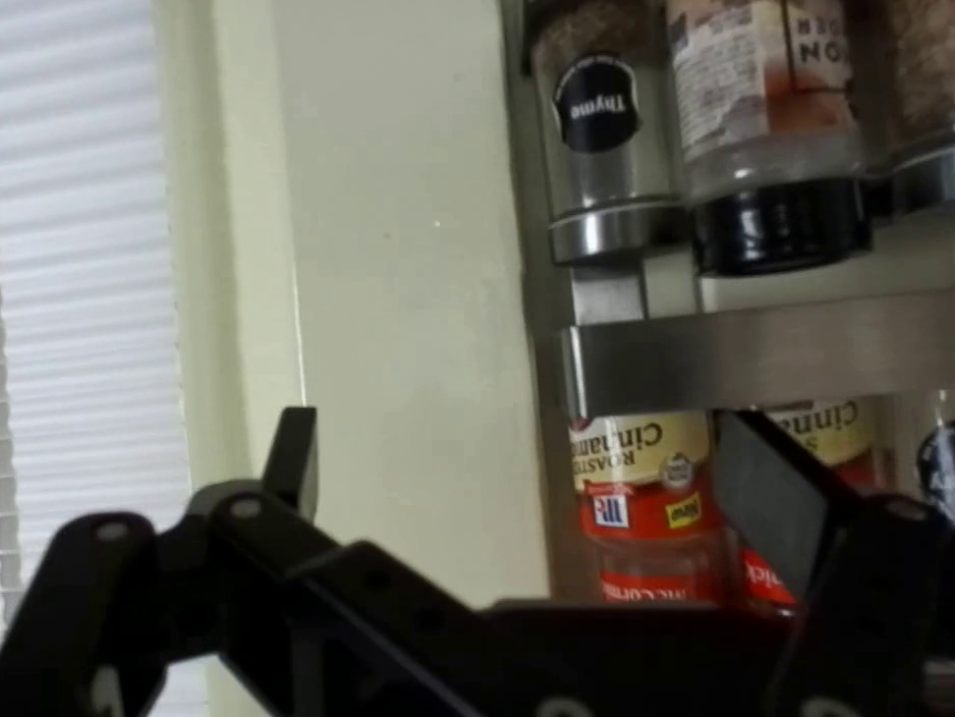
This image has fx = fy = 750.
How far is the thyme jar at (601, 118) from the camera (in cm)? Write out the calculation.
Real size ≈ 3.9 cm
Edge pixels: (540, 126), (671, 110)
Size in pixels = √((671 − 540)² + (126 − 110)²) = 132 px
Depth = focal length × real size ÷ size in pixels = 750 × 3.9 ÷ 132 = 22.2 cm
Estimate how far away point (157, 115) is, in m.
0.406
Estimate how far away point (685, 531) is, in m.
0.223
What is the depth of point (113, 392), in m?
0.410
